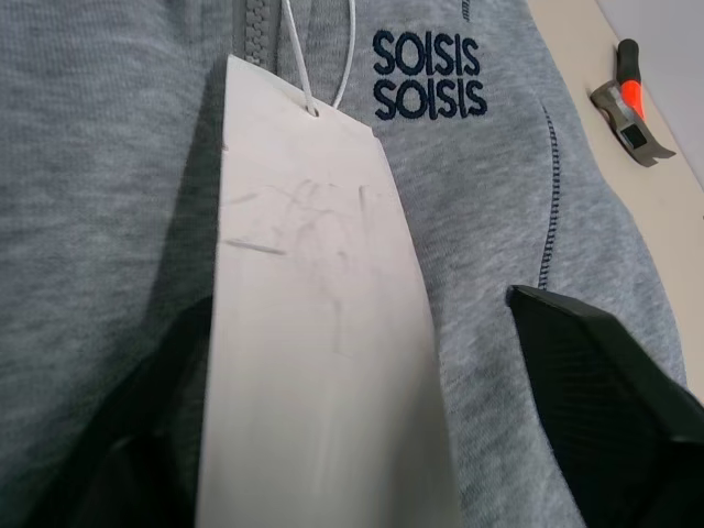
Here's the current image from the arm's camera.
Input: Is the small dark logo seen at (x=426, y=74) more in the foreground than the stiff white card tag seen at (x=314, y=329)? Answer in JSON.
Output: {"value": false}
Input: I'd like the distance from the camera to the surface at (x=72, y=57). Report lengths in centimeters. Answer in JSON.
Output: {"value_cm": 8.1}
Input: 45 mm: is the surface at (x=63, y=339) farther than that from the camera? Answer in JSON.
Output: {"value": true}
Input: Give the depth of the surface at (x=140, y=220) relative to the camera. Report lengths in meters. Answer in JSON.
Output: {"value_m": 0.080}
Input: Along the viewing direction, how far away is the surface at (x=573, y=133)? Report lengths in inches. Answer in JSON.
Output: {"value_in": 7.0}
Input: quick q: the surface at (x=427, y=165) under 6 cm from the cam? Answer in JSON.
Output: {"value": false}
